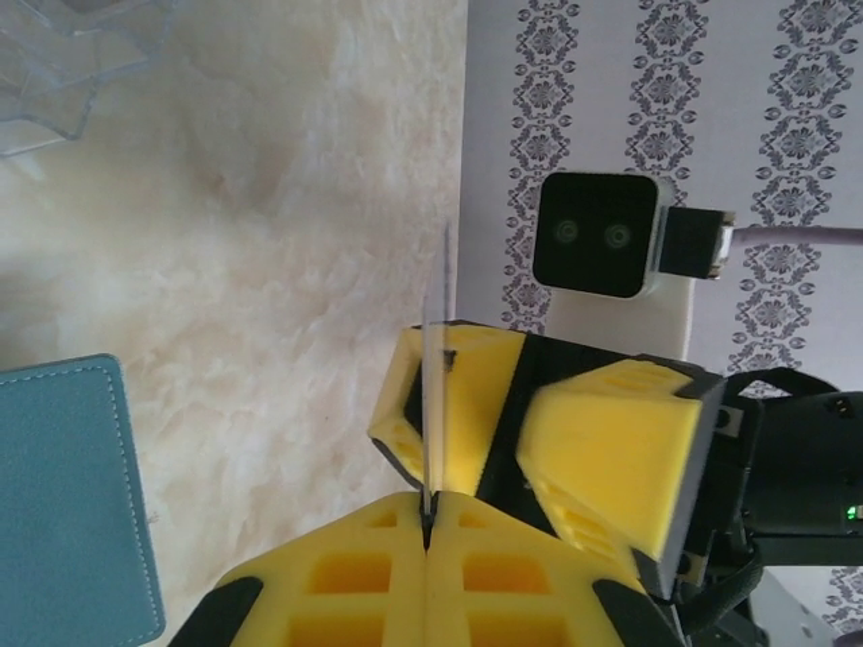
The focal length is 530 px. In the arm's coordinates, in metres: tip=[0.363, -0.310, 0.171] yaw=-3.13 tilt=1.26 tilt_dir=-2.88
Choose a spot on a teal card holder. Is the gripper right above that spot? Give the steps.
Teal card holder: at (78, 582)
Going straight down, the gripper lands: left of the picture
Offset right in the picture ≈ 0.017 m
Offset up in the picture ≈ -0.056 m
Picture right, in the arm's axes = (cos(yaw), sin(yaw)) = (cos(-3.13), sin(-3.13)) = (-1.000, -0.012)
Picture up, in the arm's axes = (-sin(yaw), cos(yaw)) = (0.012, -1.000)
Move = offset right × picture right + offset up × picture up = 0.017 × (-1.000, -0.012) + (-0.056) × (0.012, -1.000) = (-0.018, 0.056) m
Target = tip + move = (0.363, -0.310) + (-0.018, 0.056) = (0.345, -0.254) m
Distance to move = √((-0.018)² + 0.056²) = 0.059 m
Lined up (within 0.02 m)? 0.059 ≥ 0.02, so no
